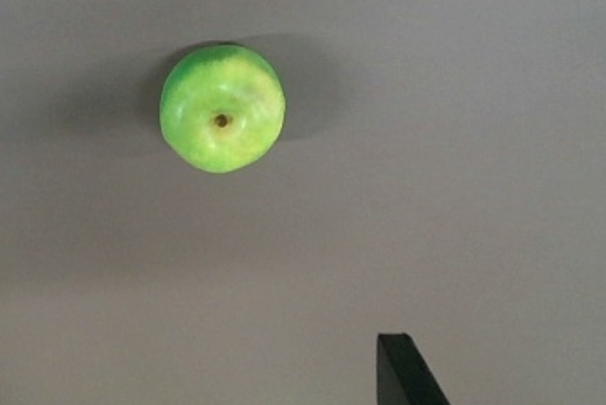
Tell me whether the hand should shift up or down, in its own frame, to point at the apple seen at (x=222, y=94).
Up.
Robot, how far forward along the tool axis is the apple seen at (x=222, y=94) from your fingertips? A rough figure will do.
0.24 m.
